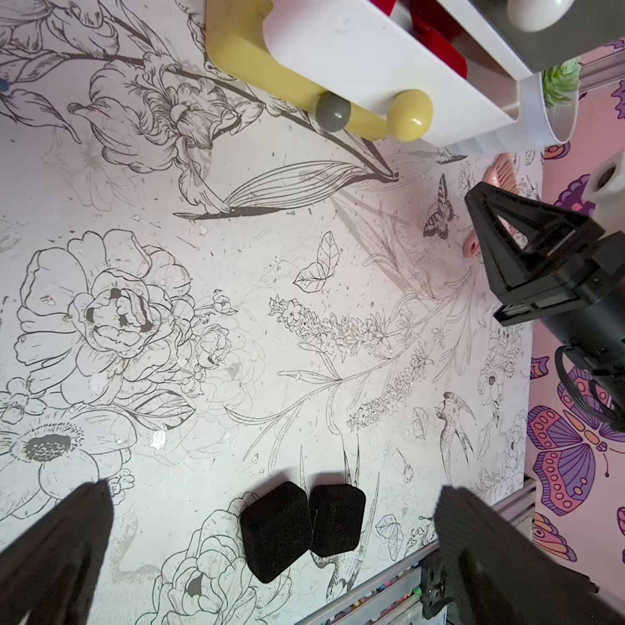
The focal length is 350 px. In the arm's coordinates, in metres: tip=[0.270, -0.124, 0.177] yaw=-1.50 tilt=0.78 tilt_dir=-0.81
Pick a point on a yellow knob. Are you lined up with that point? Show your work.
Yellow knob: at (409, 118)
Where the gripper would land if lowered straight down: (119, 389)
Gap right in the image ≈ 0.155 m
Gap up in the image ≈ 0.167 m
Image right, in the arm's axes = (cos(yaw), sin(yaw)) = (cos(-1.50), sin(-1.50)) = (0.071, -0.997)
Image up, in the arm's axes = (-sin(yaw), cos(yaw)) = (0.997, 0.071)
Move = gap right × image right + gap up × image up = 0.155 × (0.071, -0.997) + 0.167 × (0.997, 0.071) = (0.178, -0.143) m
Target = tip + move = (0.270, -0.124) + (0.178, -0.143) = (0.448, -0.267) m
Length of the move = √(0.178² + (-0.143)²) = 0.228 m
Lined up (within 0.02 m)? 0.228 ≥ 0.02, so no
